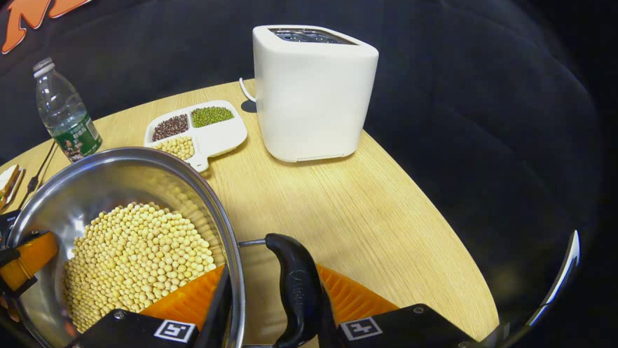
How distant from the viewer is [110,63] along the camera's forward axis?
1.042ft

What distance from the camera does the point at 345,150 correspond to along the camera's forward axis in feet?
0.897

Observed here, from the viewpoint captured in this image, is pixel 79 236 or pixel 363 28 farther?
pixel 363 28

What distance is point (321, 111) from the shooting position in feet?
0.735

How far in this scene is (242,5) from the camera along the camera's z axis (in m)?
0.383

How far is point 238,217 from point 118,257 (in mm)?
131

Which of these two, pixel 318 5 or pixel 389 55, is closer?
pixel 318 5

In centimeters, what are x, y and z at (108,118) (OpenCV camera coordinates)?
(-47.1, -15.5, 36.3)

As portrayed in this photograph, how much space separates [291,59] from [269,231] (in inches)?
7.15

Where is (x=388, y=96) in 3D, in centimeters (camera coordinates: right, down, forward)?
(26.9, -27.8, 66.6)

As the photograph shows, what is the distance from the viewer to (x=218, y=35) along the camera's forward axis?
421 mm

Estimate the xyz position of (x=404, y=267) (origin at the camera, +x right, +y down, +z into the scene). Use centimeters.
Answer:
(9.8, 10.1, 19.0)

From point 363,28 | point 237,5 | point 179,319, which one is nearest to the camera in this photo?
point 179,319

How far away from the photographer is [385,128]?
2.432 feet

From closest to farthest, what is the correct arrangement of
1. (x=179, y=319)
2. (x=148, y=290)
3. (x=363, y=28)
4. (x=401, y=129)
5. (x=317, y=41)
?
(x=179, y=319) → (x=148, y=290) → (x=317, y=41) → (x=363, y=28) → (x=401, y=129)

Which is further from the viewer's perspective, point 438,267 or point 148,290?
point 438,267

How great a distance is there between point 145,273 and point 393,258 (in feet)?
0.739

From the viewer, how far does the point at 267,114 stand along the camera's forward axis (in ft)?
0.790

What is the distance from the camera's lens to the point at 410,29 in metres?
0.480

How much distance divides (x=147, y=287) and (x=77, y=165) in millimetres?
156

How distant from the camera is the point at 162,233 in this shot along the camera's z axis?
16.3cm

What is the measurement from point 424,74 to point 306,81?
547mm

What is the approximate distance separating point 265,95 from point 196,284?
208 mm
